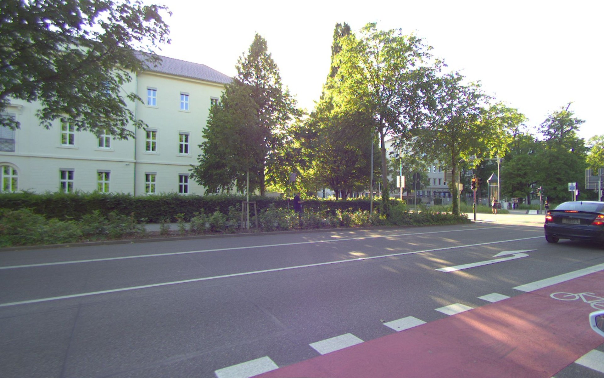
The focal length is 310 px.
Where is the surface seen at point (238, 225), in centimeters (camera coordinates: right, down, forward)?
(-309, 152, 1446)

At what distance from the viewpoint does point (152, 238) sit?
11014 mm

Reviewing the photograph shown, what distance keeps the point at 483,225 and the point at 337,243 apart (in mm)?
11140

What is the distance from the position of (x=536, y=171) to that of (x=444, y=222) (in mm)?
46429

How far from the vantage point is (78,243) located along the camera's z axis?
9885mm

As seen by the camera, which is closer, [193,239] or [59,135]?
[193,239]

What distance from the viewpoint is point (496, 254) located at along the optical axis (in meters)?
7.83

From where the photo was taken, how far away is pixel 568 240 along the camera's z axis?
1040cm

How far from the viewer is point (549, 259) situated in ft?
24.5

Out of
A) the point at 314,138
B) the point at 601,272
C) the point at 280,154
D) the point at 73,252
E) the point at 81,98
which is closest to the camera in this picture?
the point at 601,272

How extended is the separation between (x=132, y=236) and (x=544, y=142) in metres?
64.4

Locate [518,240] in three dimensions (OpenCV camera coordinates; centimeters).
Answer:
(708, 155, 1024)

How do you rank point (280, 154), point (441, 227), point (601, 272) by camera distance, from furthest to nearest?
point (280, 154), point (441, 227), point (601, 272)

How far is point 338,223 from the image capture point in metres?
16.6

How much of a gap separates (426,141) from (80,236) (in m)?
21.4

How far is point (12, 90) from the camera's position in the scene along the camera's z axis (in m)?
10.2

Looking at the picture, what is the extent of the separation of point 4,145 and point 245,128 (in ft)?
80.5

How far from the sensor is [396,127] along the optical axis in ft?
53.3

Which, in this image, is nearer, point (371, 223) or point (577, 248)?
point (577, 248)

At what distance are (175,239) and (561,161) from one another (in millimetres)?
65105

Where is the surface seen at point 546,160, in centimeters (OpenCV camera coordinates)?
(4184, -516, 5346)

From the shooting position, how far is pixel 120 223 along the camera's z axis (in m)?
11.7

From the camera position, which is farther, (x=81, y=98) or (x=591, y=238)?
(x=81, y=98)
